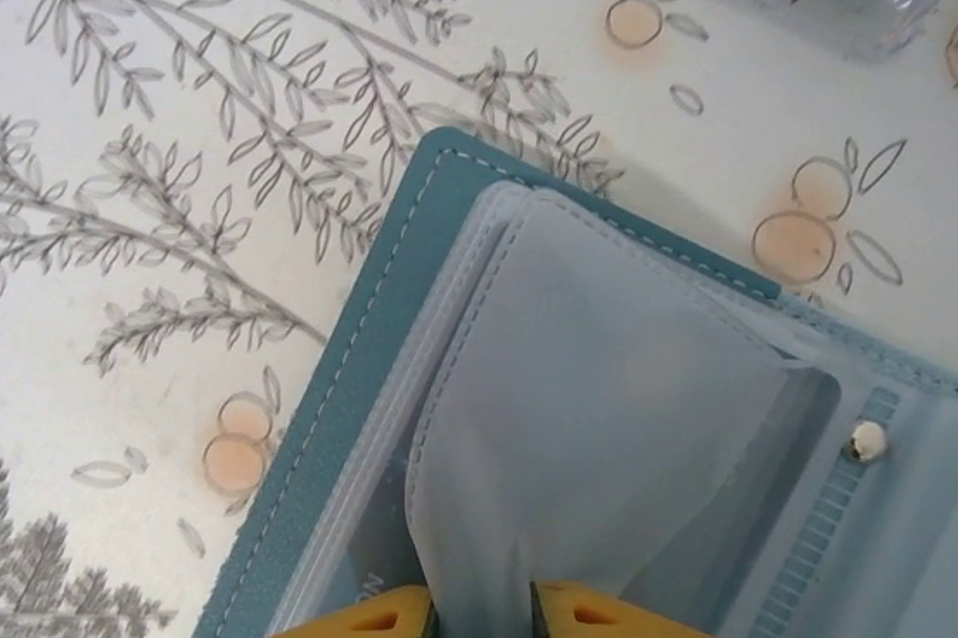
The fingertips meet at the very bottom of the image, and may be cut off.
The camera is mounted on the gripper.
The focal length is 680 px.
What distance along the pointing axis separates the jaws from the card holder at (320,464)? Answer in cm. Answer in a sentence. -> The gripper's remaining advance to be level with the card holder at (320,464) is 2 cm.
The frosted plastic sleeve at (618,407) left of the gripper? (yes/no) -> no
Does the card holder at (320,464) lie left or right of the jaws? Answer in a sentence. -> In the photo, the card holder at (320,464) is found to the left of the gripper.
